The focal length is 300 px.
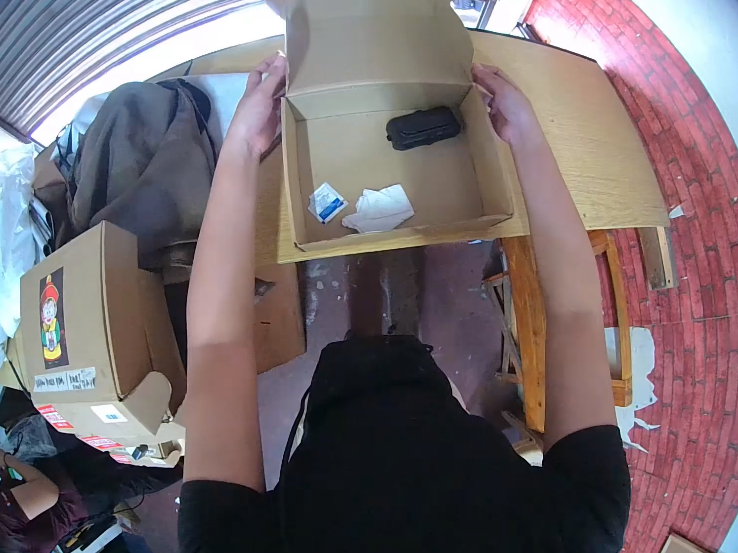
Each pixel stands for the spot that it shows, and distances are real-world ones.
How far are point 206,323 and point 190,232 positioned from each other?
0.548ft

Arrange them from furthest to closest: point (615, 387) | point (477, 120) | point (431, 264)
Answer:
point (431, 264)
point (615, 387)
point (477, 120)

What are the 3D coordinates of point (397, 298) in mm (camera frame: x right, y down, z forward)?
(136, 102, 1428)

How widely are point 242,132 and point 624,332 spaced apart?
96.7cm

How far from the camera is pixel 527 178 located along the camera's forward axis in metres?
0.329

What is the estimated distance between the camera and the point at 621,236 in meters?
0.643

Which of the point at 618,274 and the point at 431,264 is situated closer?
the point at 618,274

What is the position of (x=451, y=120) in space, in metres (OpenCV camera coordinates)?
(0.125, -0.241, 0.410)

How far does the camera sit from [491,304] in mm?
1368

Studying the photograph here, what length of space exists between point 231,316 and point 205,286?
0.042 metres

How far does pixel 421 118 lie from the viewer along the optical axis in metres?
0.400

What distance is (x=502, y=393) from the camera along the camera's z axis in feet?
4.343

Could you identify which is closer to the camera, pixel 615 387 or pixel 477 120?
pixel 477 120

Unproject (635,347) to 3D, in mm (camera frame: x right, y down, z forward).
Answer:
(750, 193, 588)

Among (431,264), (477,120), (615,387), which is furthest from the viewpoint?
(431,264)

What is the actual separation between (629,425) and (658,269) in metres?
0.474

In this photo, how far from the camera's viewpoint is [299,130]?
399mm

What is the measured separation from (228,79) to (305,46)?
0.189 m

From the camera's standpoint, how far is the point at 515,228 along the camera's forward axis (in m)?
0.418

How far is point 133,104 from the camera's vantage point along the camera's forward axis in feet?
1.110

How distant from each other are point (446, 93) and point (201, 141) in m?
0.380

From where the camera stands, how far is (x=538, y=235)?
324mm
